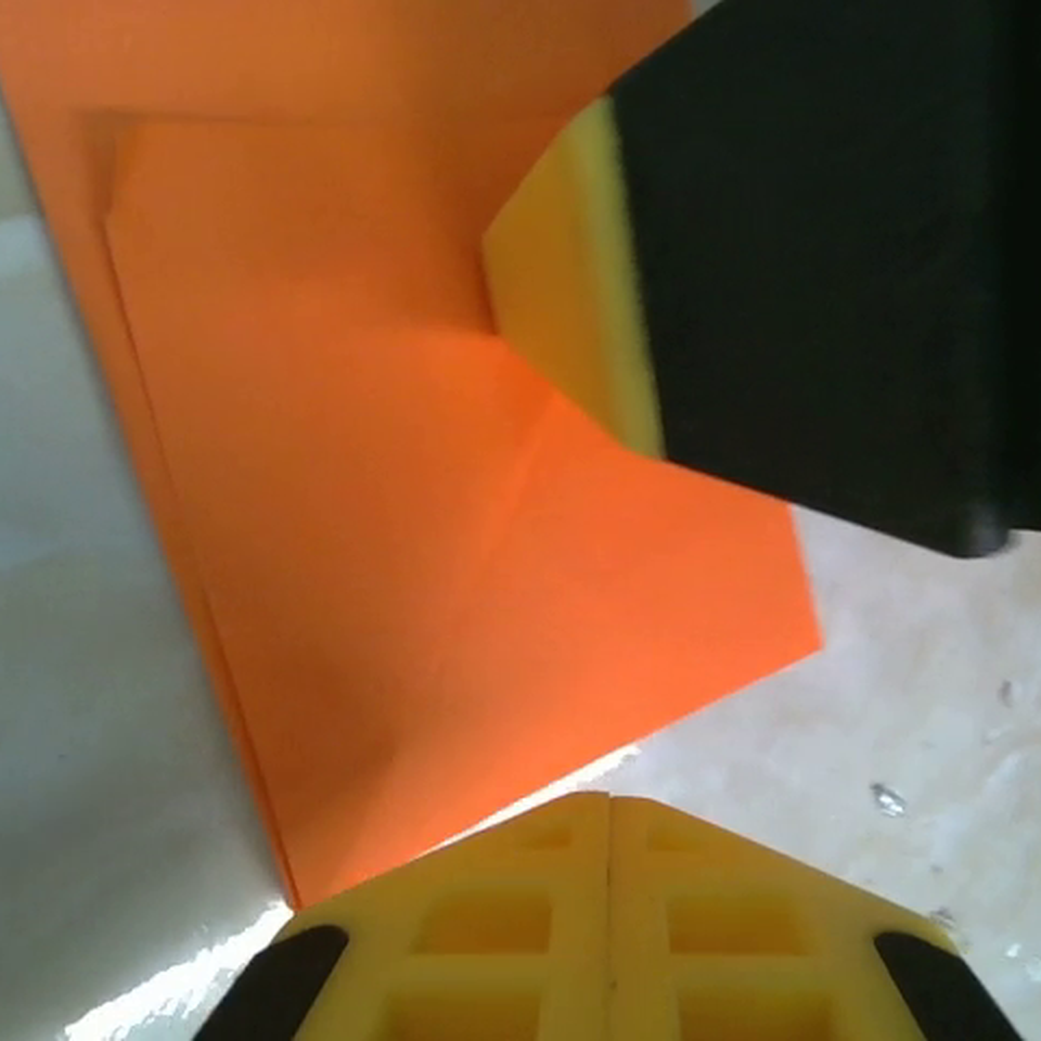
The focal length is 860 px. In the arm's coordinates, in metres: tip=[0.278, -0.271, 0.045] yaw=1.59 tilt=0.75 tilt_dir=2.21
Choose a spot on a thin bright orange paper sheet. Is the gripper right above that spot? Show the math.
Thin bright orange paper sheet: at (452, 597)
Spot straight below the gripper: (472, 763)
Gap right in the picture ≈ -0.003 m
Gap up in the picture ≈ 0.024 m
Picture right, in the arm's axes = (cos(yaw), sin(yaw)) = (cos(1.59), sin(1.59)) = (-0.019, 1.000)
Picture up, in the arm's axes = (-sin(yaw), cos(yaw)) = (-1.000, -0.019)
Move = gap right × picture right + gap up × picture up = -0.003 × (-0.019, 1.000) + 0.024 × (-1.000, -0.019) = (-0.024, -0.003) m
Target = tip + move = (0.278, -0.271) + (-0.024, -0.003) = (0.254, -0.274) m
Length of the move = √((-0.024)² + (-0.003)²) = 0.024 m
Lined up (within 0.02 m)? 0.024 ≥ 0.02, so no
